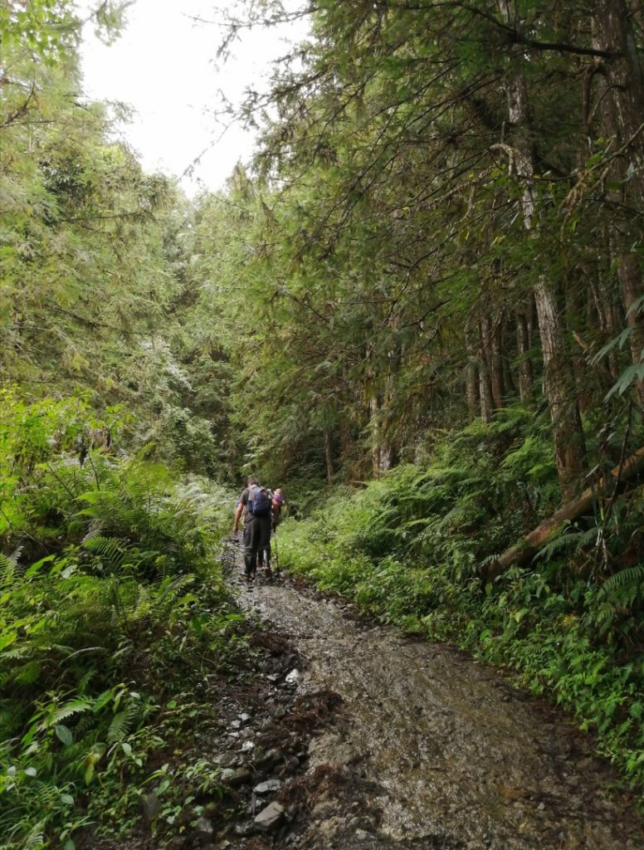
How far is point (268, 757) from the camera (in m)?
3.872
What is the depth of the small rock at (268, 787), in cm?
360.5
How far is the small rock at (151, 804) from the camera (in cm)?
337.5
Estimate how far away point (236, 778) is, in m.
3.645
